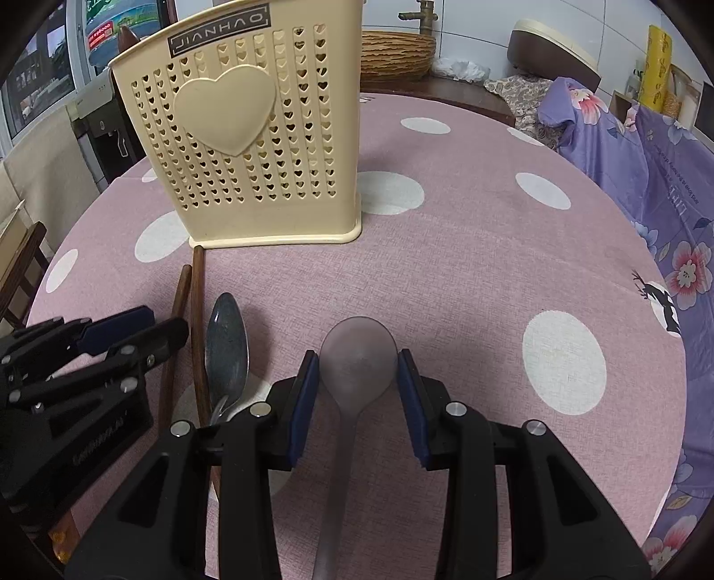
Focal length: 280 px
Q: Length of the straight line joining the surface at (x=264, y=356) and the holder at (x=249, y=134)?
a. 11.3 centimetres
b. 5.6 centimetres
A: a. 11.3 centimetres
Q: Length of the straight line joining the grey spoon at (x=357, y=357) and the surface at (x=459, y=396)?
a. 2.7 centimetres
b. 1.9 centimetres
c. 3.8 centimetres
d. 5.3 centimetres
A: d. 5.3 centimetres
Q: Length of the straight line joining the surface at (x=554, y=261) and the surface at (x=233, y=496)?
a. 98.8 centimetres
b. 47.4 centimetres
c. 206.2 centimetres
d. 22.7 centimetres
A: d. 22.7 centimetres
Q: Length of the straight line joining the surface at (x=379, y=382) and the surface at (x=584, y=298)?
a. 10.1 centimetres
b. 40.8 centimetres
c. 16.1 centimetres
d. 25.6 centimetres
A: c. 16.1 centimetres
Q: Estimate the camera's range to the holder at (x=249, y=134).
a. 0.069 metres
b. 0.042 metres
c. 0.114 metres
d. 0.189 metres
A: c. 0.114 metres
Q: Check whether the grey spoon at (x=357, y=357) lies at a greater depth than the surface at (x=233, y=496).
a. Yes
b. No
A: a. Yes
